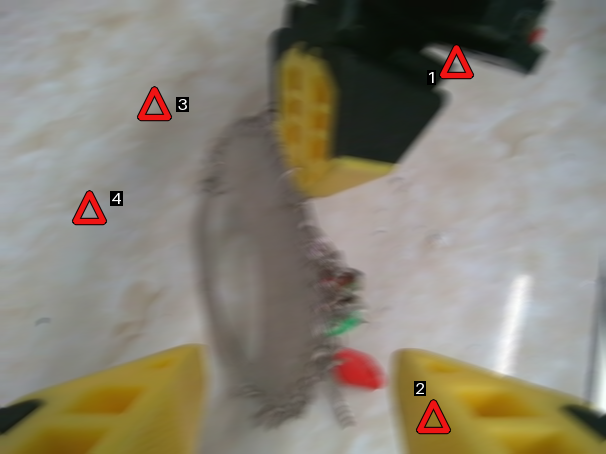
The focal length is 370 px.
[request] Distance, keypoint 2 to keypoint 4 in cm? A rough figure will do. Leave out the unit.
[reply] 30
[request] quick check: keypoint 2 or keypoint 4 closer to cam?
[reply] keypoint 2
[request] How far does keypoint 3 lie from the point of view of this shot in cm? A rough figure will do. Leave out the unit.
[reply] 34
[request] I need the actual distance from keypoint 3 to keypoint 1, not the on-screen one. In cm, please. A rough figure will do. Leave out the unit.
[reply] 27
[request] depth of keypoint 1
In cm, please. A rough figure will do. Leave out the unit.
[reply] 33
